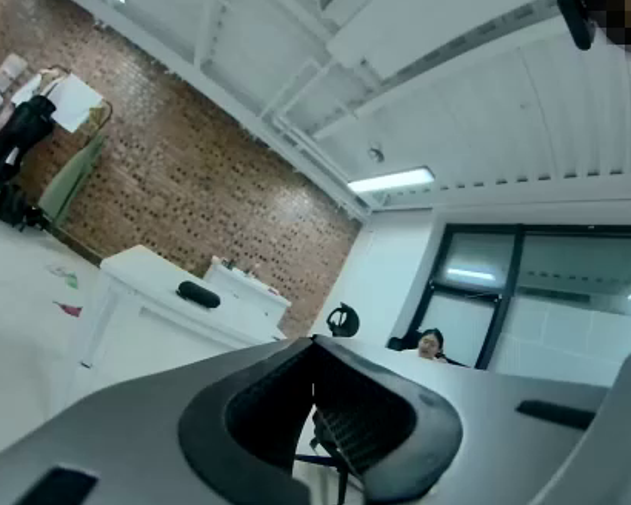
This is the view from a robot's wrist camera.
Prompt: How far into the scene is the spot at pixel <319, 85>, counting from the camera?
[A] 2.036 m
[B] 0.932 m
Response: [A] 2.036 m

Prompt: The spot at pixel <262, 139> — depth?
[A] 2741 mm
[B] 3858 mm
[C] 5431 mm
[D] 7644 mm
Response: [A] 2741 mm

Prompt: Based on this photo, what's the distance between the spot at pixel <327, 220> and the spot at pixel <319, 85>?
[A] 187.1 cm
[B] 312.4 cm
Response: [A] 187.1 cm

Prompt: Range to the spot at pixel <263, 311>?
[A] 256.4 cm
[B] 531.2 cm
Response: [A] 256.4 cm

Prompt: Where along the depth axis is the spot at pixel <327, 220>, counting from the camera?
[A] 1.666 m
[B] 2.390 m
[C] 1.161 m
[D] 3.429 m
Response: [D] 3.429 m

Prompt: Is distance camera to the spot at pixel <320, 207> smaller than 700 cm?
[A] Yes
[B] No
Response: [A] Yes

